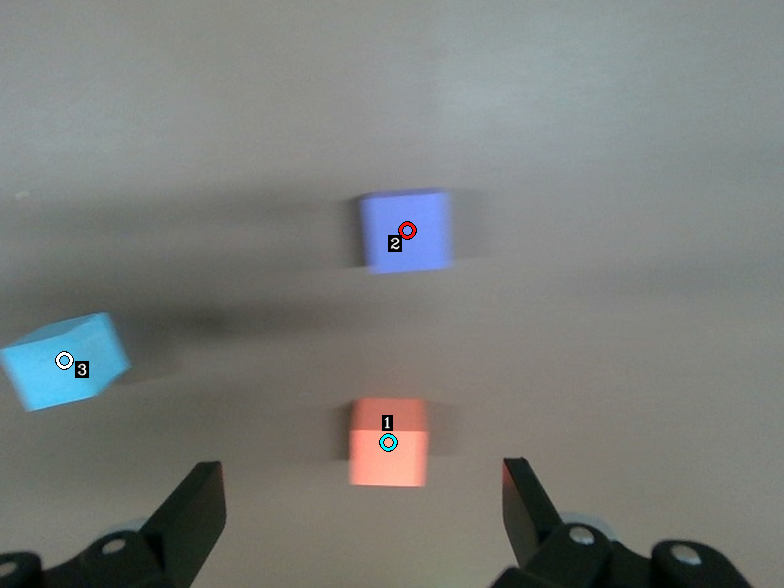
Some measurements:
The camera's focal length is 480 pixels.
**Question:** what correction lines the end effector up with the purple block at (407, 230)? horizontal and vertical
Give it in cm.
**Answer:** 2.3 cm right, 8.6 cm up.

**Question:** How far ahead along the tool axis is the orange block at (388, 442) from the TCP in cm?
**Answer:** Roughly 26.0 cm.

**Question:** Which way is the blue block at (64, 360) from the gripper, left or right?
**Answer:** Left.

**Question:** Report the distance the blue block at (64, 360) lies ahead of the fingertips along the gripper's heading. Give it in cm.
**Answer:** Roughly 23.6 cm.

